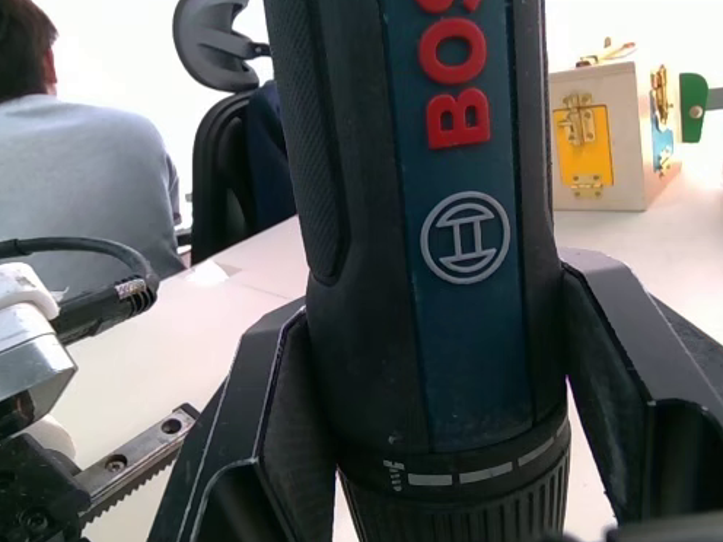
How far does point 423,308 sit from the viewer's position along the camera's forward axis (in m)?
0.072

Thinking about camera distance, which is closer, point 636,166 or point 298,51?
point 298,51

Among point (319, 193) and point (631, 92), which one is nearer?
point (319, 193)

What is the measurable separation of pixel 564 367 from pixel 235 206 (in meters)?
0.808

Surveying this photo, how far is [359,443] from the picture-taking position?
0.082m

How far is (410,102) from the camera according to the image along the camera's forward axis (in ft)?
0.211

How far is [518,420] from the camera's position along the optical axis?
0.259 feet

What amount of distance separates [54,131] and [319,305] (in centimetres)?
104.7

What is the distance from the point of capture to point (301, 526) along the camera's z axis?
0.223 feet

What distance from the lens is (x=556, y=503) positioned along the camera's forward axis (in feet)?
0.292

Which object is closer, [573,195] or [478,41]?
[478,41]

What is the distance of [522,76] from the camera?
0.218 feet

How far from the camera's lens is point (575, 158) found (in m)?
0.517

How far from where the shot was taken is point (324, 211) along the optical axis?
2.82 inches

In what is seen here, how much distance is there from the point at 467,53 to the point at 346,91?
14 mm

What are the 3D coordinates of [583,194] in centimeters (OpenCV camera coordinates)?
(20.8, -7.1, 52.5)

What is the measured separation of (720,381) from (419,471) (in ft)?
0.133

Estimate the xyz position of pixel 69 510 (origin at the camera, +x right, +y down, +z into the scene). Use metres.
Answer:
(-0.075, 0.062, 0.147)

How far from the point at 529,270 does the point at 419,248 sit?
0.63 inches

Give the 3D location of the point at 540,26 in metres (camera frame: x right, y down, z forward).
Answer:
(0.021, -0.029, 0.066)

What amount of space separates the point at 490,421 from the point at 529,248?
2.4cm

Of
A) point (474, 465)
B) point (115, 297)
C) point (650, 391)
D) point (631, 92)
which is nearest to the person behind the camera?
point (650, 391)

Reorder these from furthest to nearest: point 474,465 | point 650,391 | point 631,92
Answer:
point 631,92, point 474,465, point 650,391
